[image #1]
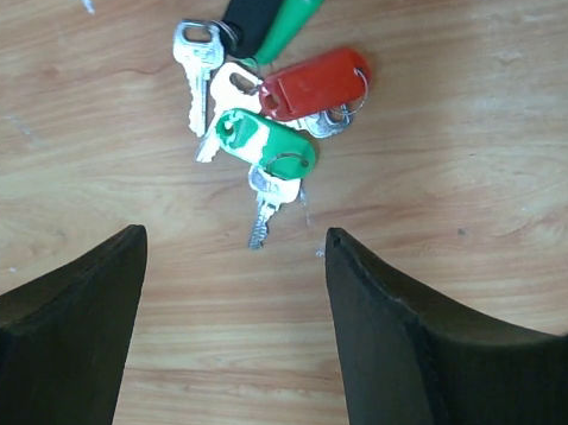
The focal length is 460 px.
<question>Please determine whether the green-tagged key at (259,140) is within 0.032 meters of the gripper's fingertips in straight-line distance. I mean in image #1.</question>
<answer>no</answer>
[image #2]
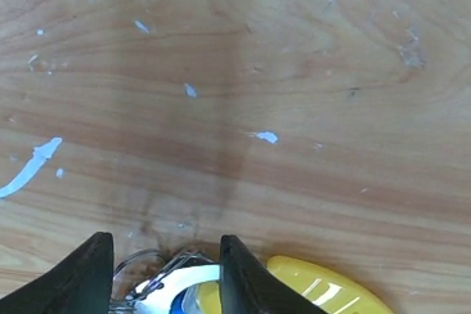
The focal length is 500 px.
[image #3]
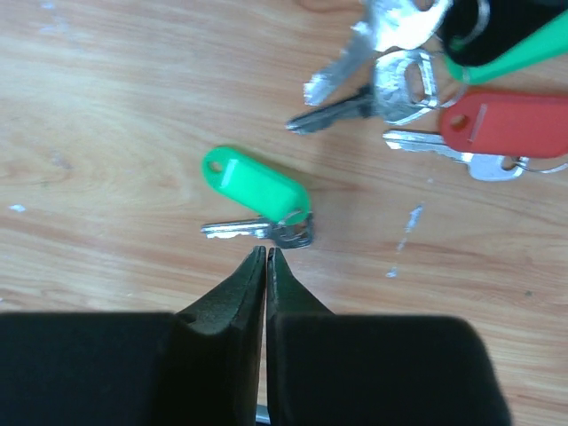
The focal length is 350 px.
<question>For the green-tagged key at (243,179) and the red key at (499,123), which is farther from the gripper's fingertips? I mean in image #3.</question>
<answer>the red key</answer>
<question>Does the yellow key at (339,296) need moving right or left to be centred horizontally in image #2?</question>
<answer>left</answer>
